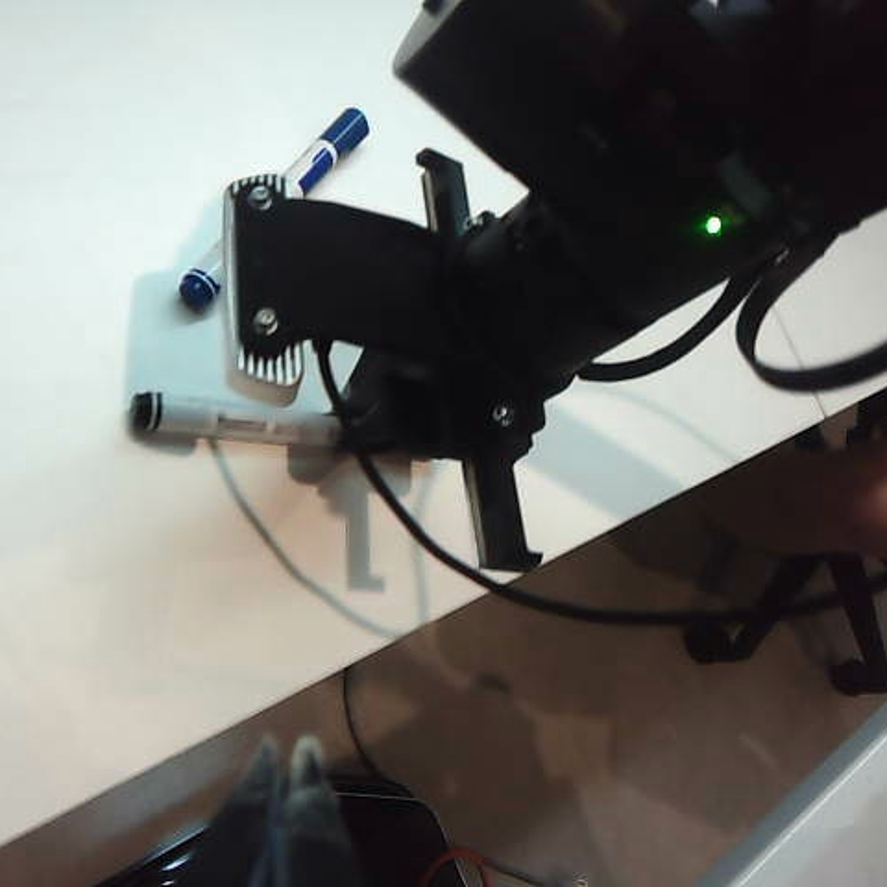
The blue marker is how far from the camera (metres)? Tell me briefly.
Maybe 0.353 meters.

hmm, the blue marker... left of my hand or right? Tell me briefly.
Left for the blue marker.

